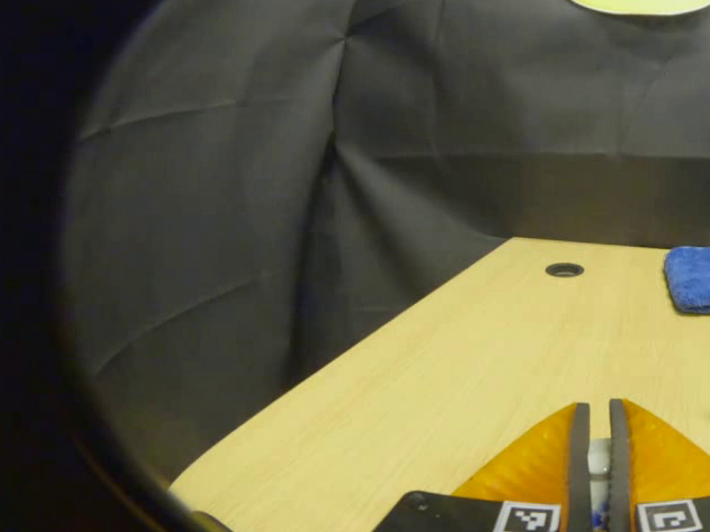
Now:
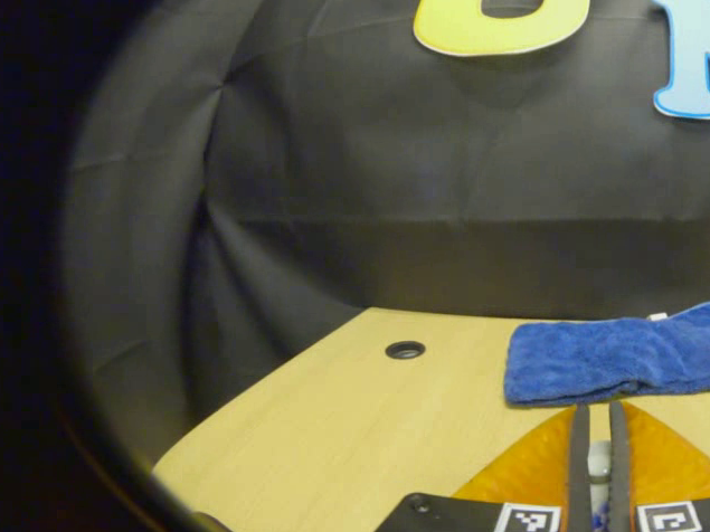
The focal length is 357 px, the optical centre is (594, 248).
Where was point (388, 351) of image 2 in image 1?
[548, 271]
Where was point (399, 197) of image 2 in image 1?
[559, 134]
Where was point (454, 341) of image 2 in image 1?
[609, 263]
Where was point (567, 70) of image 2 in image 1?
[706, 33]
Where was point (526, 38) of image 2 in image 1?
[671, 3]
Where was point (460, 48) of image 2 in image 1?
[612, 7]
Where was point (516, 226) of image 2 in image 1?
[669, 164]
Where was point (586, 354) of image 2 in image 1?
out of view
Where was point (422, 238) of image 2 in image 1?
[579, 172]
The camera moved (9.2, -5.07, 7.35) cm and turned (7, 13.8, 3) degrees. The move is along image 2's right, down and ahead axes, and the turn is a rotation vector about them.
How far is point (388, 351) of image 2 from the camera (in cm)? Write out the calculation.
Match in image 1: (548, 271)
Lens distortion: too large to triangulate
Estimated depth: about 40.3 cm
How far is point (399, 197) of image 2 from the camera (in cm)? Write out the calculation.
Match in image 1: (559, 134)
Lens distortion: too large to triangulate
Estimated depth: about 48.2 cm
